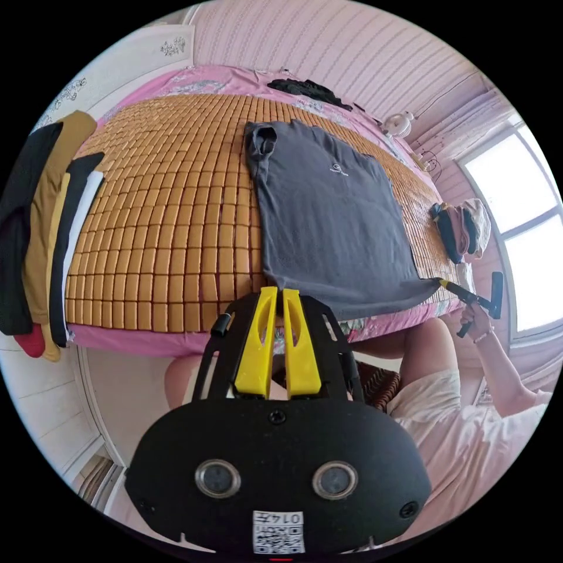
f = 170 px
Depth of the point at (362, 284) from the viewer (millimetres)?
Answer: Roughly 346mm
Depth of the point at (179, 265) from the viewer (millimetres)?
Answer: Roughly 235mm
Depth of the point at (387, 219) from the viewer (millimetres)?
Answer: Roughly 450mm
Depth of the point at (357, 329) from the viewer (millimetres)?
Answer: Roughly 339mm
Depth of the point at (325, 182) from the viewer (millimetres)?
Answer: Roughly 381mm
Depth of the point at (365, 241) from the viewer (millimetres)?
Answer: Roughly 380mm
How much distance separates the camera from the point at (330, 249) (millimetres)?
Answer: Roughly 332mm
